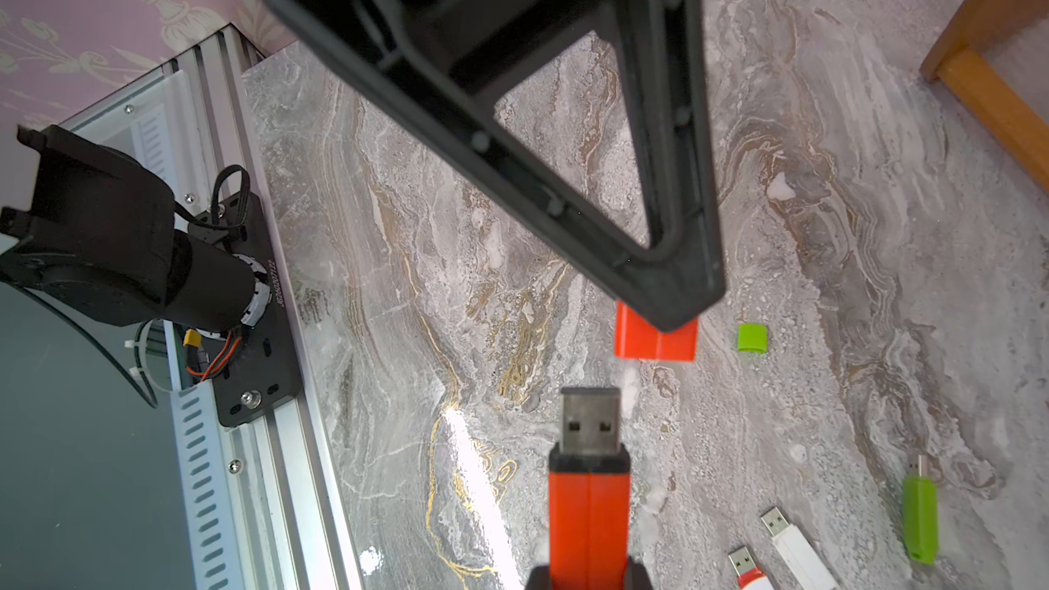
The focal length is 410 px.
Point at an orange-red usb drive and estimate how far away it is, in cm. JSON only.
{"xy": [588, 458], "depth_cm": 7.9}
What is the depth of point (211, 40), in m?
0.446
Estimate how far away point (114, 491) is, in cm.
34.3
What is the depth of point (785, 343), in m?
0.279
